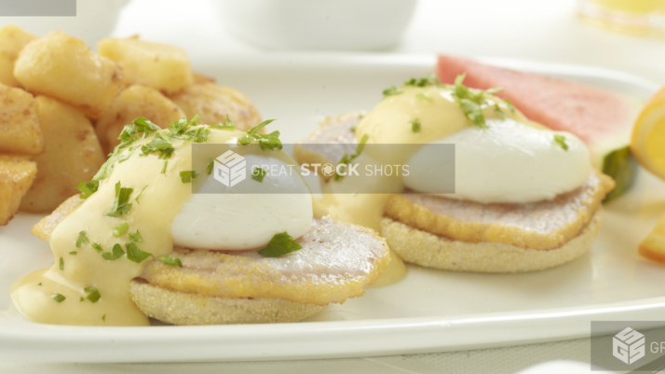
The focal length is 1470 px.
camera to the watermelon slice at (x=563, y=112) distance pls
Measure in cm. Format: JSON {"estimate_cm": 61.9}
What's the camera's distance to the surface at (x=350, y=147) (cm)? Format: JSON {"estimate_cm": 55.7}
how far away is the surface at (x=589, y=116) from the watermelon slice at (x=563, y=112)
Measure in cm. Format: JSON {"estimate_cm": 1.2}
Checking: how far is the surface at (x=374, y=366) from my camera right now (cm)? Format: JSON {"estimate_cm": 45.1}
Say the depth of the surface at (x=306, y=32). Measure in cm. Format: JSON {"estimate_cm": 69.3}
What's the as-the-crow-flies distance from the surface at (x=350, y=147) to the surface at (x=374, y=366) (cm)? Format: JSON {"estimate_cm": 12.7}
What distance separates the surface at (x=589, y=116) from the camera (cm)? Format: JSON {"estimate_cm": 62.2}
